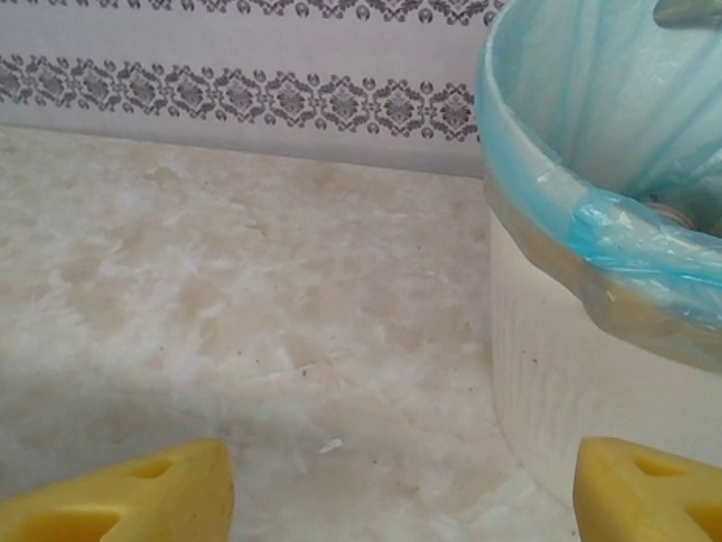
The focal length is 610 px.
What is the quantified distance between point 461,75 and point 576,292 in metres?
0.394

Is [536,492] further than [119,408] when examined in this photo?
No

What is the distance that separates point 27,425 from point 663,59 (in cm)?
55.5

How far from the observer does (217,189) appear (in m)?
0.684

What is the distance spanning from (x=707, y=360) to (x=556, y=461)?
195 mm

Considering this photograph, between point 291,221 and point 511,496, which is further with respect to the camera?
point 291,221

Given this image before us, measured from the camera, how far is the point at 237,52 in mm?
630

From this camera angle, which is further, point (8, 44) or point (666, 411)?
point (8, 44)

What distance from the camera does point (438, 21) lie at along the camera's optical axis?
54.8 cm

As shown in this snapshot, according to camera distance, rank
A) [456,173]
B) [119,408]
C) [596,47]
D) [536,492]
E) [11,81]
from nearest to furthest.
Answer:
[596,47], [536,492], [119,408], [456,173], [11,81]

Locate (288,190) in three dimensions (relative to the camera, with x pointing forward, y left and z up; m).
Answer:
(0.671, 0.078, 0.088)

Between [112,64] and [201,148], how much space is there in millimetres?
131

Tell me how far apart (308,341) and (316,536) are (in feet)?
0.533

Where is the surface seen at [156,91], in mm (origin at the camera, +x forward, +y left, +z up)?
(698, 232, 205)

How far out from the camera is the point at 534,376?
0.341 meters

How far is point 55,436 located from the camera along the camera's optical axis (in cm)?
51.0

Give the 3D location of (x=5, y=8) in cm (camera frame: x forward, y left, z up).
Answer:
(66.1, 38.2, 28.2)

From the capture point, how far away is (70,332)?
0.576m

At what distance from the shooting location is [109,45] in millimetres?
665

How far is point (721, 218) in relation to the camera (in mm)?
429

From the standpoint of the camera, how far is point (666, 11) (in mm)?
360

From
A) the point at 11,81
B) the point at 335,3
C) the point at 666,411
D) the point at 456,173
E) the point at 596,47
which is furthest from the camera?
the point at 11,81

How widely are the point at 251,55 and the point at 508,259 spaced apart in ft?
1.429
